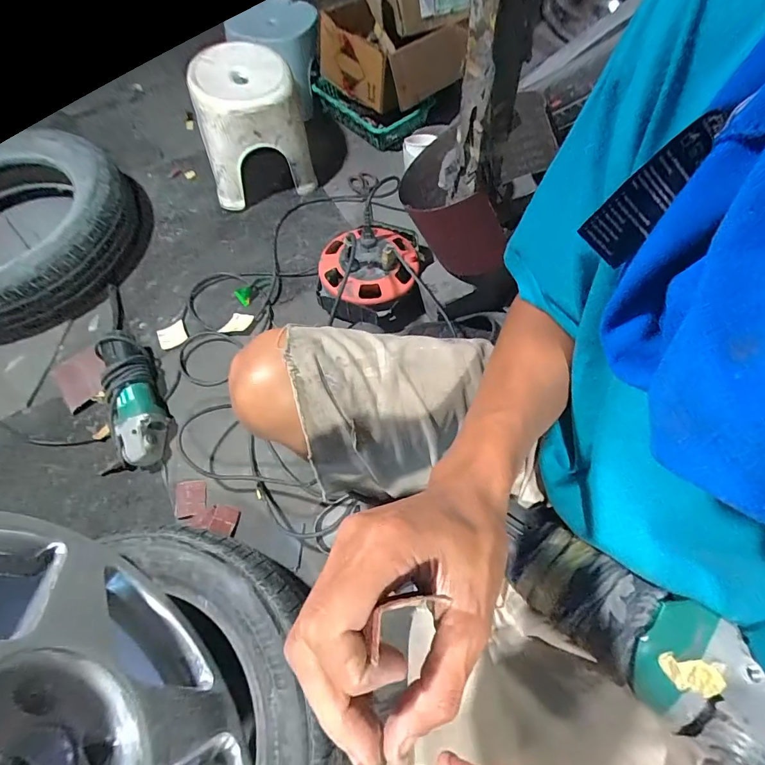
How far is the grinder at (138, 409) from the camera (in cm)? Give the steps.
Edges: (120, 331), (148, 469)
Real size ≈ 26.3 cm
Apparent size = √((148 - 120)² + (469 - 331)²) = 141 px
Focal length ≈ 430 px
Depth = focal length · real size / apparent size = 430 · 26.3 / 141 = 80.2 cm
